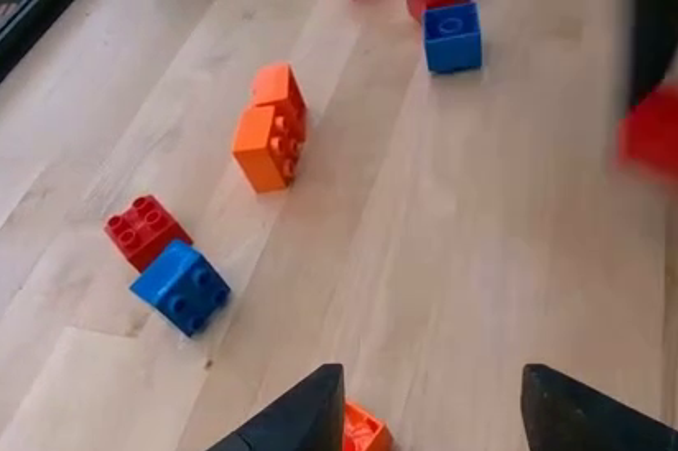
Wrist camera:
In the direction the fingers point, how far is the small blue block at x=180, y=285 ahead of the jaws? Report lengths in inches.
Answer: Roughly 5.0 in
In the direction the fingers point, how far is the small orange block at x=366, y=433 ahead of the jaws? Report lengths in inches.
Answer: Roughly 2.7 in
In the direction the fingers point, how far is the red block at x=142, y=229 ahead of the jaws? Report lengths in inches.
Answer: Roughly 6.9 in
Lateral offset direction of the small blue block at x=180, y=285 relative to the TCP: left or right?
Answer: Left
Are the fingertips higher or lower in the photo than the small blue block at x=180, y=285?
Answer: Lower
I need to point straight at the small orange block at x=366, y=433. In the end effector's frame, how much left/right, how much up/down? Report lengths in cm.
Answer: 1.5 cm to the left; 5.5 cm down
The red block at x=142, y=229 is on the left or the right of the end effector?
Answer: Left
